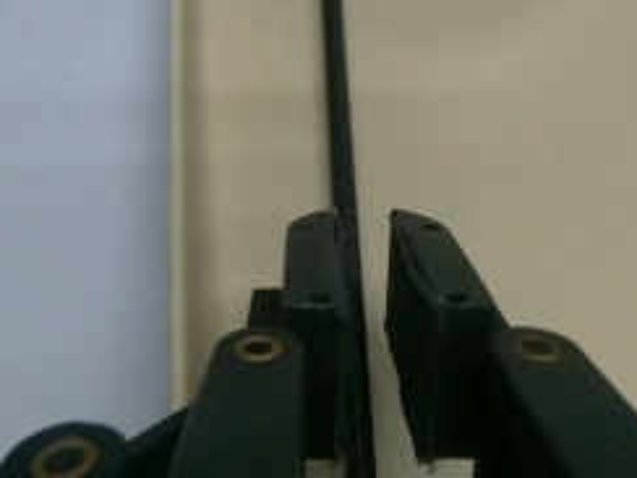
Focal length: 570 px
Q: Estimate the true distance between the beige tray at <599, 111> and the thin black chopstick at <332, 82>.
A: About 7.8 cm
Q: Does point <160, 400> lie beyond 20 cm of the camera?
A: No
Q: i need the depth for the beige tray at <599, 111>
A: About 16.5 cm
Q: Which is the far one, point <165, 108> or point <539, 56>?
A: Point <539, 56>
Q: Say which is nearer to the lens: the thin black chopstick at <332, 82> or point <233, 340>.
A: Point <233, 340>
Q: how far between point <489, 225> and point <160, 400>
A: About 8.5 cm
